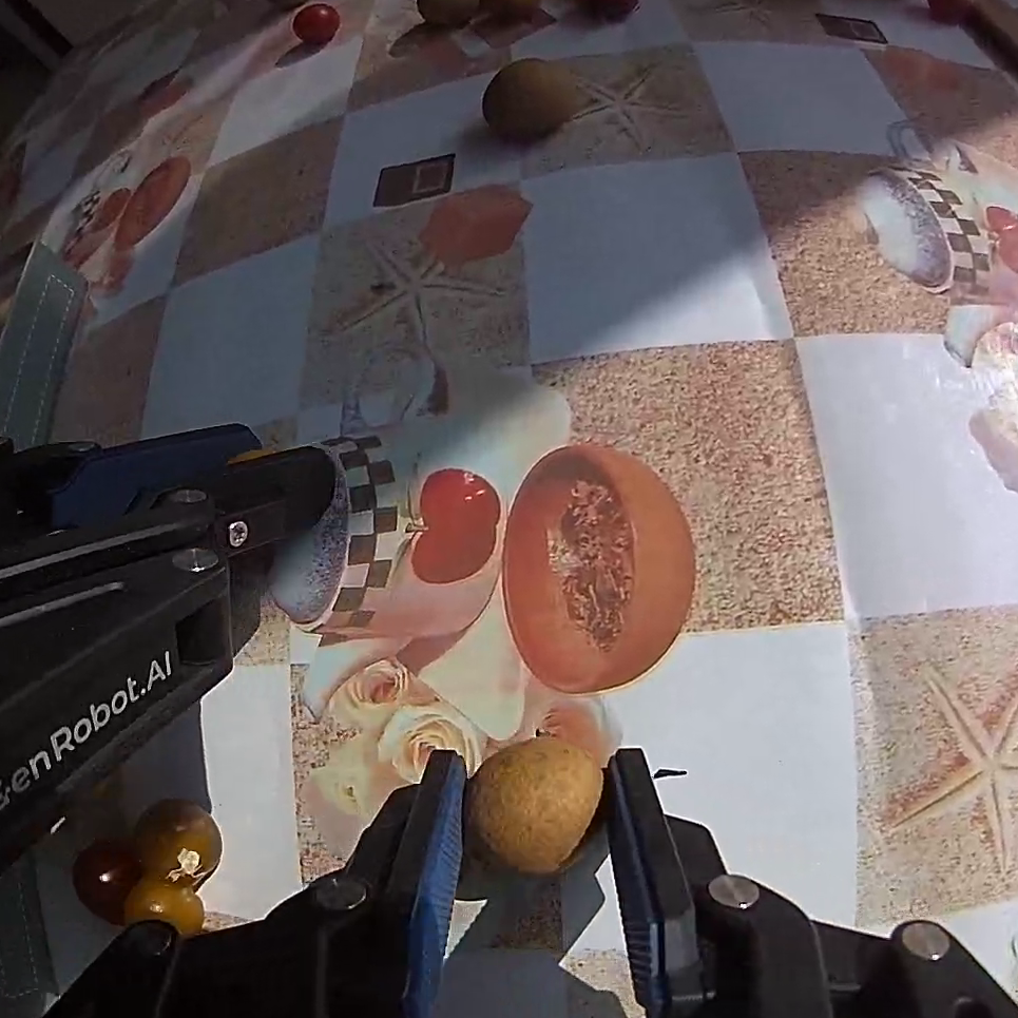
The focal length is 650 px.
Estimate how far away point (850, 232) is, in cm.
13.4
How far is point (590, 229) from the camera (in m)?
0.150
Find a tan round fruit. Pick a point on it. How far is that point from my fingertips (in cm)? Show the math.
Where the fingertips would meet: pixel (537, 786), depth ≈ 12.9 cm
Tan round fruit: pixel (534, 799), depth ≈ 10.9 cm
Ahead = object depth − fingertip depth = 10.9 − 12.9 = -2.0 cm
Right of the fingertips ≈ -0.1 cm
Down from the fingertips ≈ -0.3 cm
Distance = √(ahead² + right² + down²) = √((-2.0)² + (-0.1)² + (-0.3)²) = 2.0 cm
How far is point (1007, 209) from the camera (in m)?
0.124
